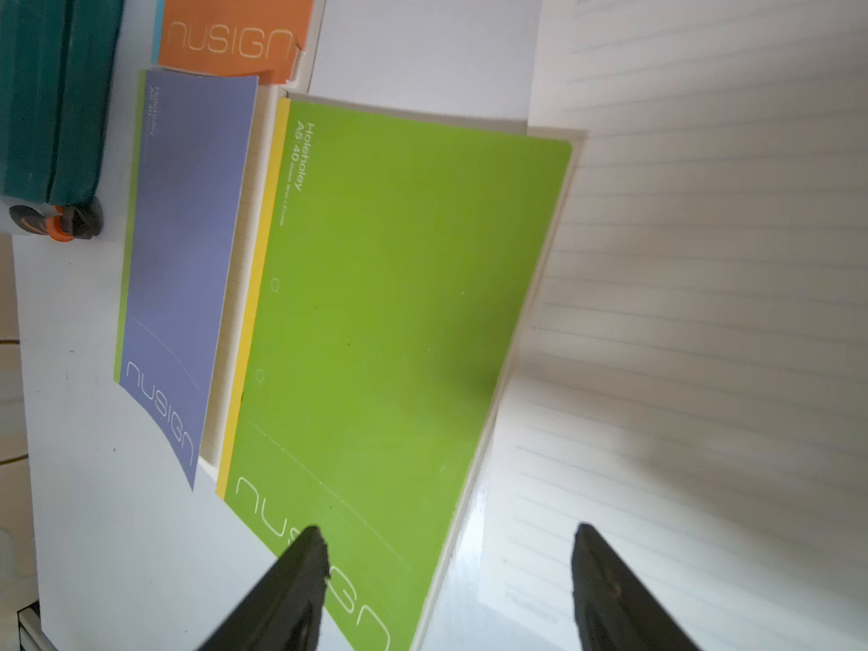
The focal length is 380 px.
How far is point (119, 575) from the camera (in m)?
0.306
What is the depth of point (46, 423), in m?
0.376
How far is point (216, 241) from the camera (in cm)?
21.7
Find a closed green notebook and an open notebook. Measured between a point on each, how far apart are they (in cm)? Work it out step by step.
Closed green notebook: at (389, 294), depth ≈ 15.9 cm
Open notebook: at (742, 294), depth ≈ 10.3 cm
Offset in the image plane ≈ 10.2 cm
Depth offset = 15.9 - 10.3 = 5.6 cm
Straight-line distance = √(offset in the image plane² + depth offset²) = √(10.2² + 5.6²) = 11.6 cm
